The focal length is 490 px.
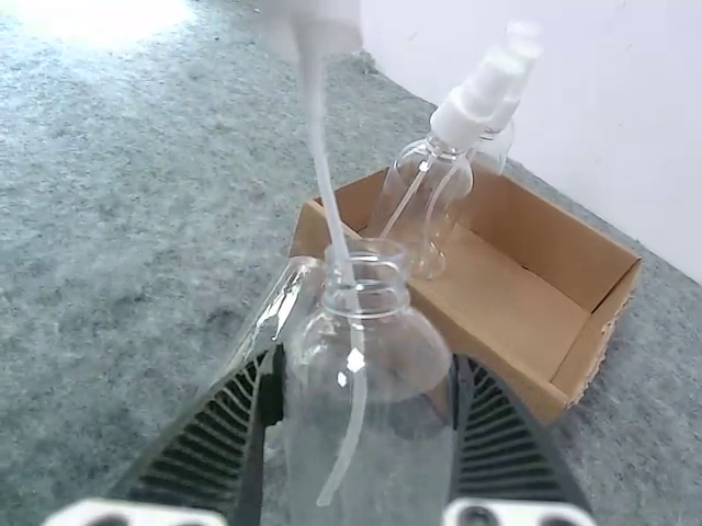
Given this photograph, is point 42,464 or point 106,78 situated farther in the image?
point 106,78

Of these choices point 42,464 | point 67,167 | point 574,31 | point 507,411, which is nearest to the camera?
point 507,411

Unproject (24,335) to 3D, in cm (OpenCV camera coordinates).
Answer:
(-16.8, 3.6, 24.8)

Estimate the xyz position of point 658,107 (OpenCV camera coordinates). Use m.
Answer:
(0.274, -0.144, 0.457)

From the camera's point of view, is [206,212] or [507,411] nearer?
[507,411]

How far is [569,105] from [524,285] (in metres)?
0.222

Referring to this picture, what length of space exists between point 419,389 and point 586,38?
47.6cm

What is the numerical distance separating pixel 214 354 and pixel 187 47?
37.7 cm

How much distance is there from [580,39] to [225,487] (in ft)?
1.713

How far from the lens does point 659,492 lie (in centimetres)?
29.4

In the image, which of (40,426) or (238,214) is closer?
(40,426)

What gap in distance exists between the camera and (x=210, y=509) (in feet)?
0.272

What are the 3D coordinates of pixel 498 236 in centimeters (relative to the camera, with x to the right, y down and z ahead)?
(11.6, -2.4, 41.7)

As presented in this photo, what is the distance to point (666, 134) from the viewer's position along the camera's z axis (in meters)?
0.461

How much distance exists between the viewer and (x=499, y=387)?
0.110m

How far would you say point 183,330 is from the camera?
0.905ft

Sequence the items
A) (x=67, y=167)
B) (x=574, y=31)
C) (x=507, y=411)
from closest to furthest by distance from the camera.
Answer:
(x=507, y=411) < (x=67, y=167) < (x=574, y=31)

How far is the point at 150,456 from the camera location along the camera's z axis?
88mm

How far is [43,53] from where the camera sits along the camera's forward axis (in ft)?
1.401

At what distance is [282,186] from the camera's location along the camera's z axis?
403 millimetres

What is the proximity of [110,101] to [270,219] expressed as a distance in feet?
0.581

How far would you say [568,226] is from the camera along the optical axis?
0.378 m
